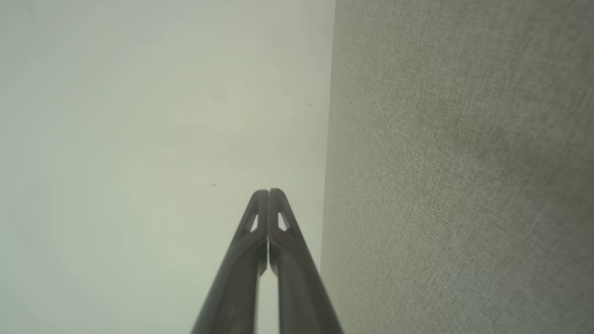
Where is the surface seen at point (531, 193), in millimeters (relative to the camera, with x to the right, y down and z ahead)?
(102, 12, 118)

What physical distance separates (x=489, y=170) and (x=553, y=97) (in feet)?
0.136

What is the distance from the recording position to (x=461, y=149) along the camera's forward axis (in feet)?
0.514

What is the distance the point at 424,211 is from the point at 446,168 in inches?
1.44

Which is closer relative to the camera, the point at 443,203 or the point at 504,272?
the point at 504,272

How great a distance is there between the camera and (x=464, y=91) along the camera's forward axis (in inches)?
6.06

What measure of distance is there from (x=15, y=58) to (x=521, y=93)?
585 millimetres

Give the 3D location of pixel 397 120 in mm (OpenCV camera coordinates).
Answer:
(81, -37, 222)

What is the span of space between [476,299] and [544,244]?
0.053m

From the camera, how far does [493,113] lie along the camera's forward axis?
0.137 meters

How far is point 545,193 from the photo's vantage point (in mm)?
113

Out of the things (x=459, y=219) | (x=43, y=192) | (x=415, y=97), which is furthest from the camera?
(x=43, y=192)

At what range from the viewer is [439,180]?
174 millimetres

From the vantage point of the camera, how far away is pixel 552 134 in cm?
11.1

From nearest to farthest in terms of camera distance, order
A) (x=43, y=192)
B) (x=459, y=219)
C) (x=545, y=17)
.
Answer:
(x=545, y=17), (x=459, y=219), (x=43, y=192)

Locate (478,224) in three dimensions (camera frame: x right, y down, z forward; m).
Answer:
(0.098, 0.031, 0.145)

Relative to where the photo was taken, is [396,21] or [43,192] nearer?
[396,21]

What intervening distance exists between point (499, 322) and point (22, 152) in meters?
0.636

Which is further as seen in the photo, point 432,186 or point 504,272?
point 432,186

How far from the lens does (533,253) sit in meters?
0.117

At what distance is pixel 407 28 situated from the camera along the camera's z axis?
20.6 cm

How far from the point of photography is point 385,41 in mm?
240
